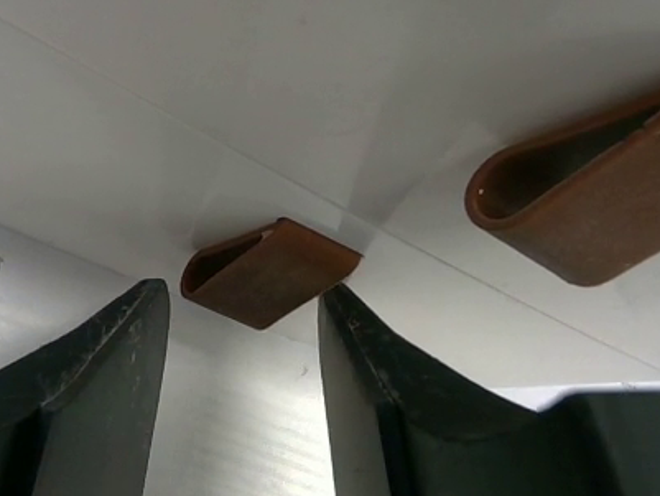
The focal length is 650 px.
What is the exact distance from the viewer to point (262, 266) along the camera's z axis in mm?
132

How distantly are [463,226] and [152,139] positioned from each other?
5.4 centimetres

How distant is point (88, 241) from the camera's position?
147 millimetres

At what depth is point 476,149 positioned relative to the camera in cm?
9.1

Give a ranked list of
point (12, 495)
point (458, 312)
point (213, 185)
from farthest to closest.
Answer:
point (458, 312) > point (213, 185) > point (12, 495)

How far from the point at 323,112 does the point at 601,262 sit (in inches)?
1.62

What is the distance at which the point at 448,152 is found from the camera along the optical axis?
92 mm

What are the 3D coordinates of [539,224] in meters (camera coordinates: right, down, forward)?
(0.025, -0.003, 0.081)

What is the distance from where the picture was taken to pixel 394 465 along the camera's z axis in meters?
0.070

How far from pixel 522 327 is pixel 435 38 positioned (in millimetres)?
95

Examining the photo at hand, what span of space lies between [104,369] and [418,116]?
58 mm

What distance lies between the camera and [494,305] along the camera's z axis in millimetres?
143

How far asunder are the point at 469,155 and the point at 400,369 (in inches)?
1.25

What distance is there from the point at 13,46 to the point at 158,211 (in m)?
0.046

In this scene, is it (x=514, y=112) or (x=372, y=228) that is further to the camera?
(x=372, y=228)

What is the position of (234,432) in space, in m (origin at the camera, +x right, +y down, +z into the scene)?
(-0.026, 0.050, 0.176)

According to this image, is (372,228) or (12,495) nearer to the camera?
(12,495)

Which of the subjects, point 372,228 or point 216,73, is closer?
point 216,73

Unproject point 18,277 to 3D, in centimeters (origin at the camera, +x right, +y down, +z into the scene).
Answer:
(-7.3, 0.7, 14.6)

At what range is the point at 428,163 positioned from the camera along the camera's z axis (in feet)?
0.315

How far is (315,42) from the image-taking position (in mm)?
76

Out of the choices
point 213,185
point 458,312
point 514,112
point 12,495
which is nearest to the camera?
point 12,495

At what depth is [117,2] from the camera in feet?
0.247
